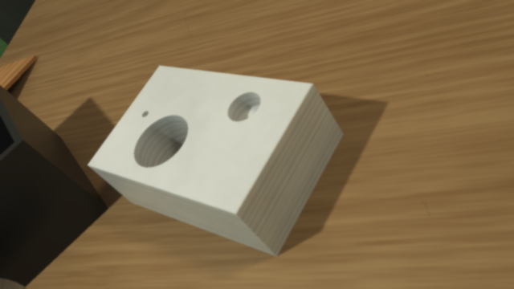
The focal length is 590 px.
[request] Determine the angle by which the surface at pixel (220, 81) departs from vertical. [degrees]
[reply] about 90 deg
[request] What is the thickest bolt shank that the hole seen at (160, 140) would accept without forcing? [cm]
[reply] about 4 centimetres
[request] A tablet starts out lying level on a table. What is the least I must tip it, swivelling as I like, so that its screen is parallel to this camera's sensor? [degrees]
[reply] about 48 deg
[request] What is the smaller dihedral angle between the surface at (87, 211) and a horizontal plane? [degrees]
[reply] about 90 deg
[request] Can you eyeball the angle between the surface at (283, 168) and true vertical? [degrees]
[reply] about 0 deg
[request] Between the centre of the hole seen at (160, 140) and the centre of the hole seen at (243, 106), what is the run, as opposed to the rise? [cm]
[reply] about 6 centimetres
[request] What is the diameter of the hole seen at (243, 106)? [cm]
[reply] about 2 centimetres
